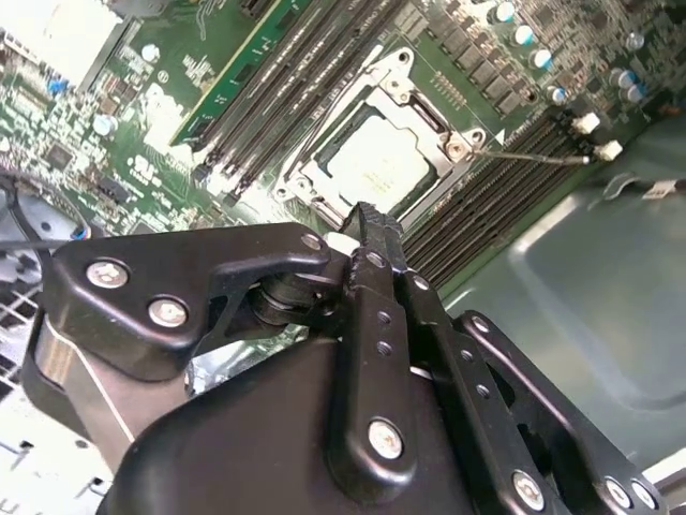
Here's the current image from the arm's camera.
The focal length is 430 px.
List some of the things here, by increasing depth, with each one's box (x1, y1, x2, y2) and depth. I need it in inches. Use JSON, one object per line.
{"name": "green RAM module", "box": [172, 0, 311, 145], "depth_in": 7.1}
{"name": "green motherboard", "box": [0, 0, 686, 235], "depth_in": 7.7}

